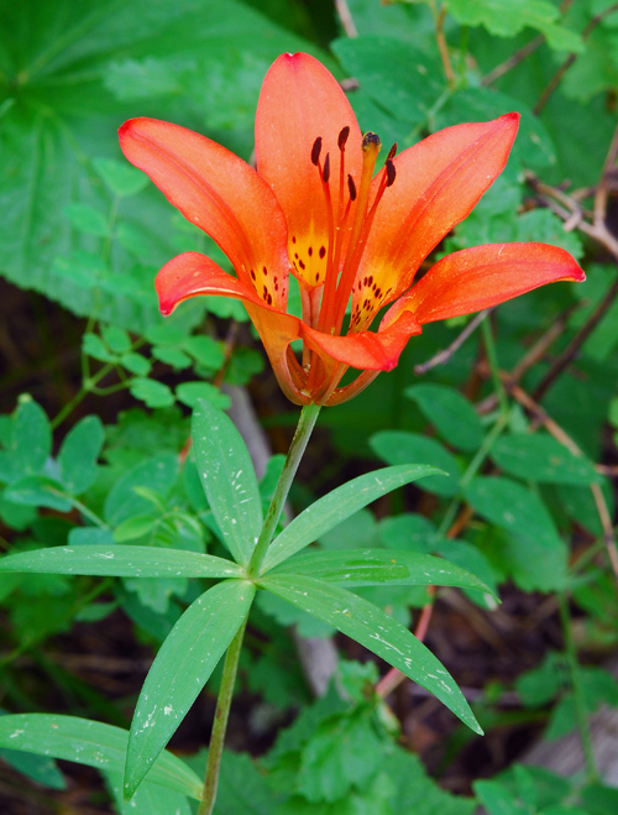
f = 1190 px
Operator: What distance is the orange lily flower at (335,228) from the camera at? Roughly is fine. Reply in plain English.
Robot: About 223 mm from the camera.
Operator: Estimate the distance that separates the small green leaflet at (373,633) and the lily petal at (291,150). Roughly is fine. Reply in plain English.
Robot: Close to 90 mm.
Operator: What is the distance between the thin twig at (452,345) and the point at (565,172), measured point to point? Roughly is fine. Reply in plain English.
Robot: Looks like 173 mm.
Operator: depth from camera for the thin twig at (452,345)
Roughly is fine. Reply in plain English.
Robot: Its depth is about 305 mm.
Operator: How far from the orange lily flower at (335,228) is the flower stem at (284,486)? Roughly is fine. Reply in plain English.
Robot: My estimate is 50 mm.
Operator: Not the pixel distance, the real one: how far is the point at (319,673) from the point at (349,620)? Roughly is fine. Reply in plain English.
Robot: Around 194 mm, point to point.
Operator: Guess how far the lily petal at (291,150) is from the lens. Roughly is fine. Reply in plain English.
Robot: The lily petal at (291,150) sits about 223 mm away.
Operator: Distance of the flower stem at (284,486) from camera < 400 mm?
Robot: Yes
